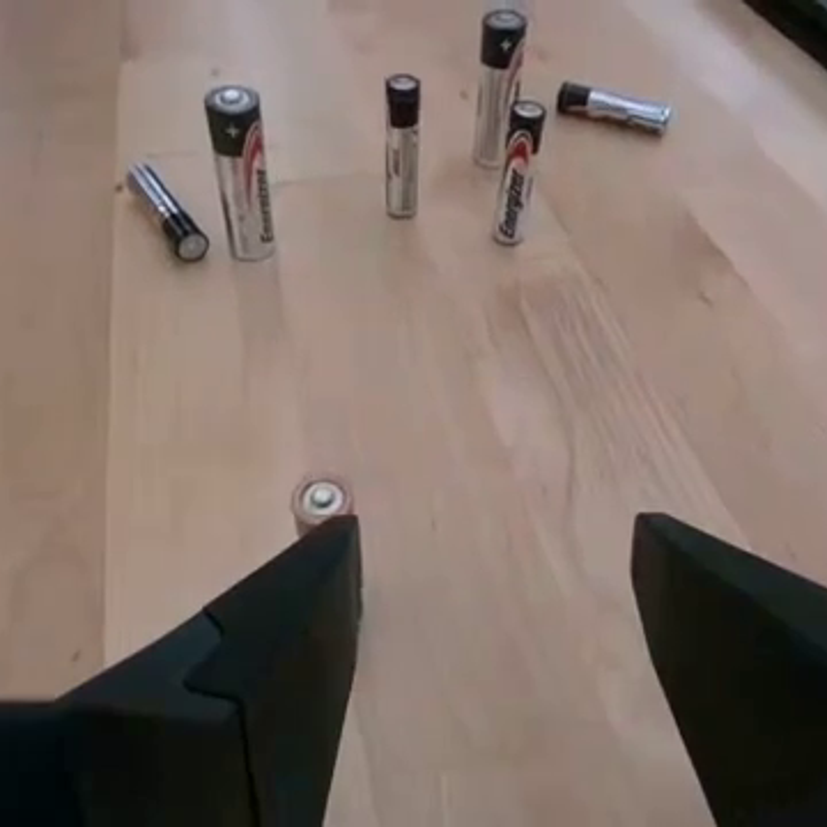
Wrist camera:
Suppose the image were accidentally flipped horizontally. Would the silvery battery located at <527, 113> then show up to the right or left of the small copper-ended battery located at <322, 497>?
left

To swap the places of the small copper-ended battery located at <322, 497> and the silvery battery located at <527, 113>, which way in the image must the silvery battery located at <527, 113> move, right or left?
left

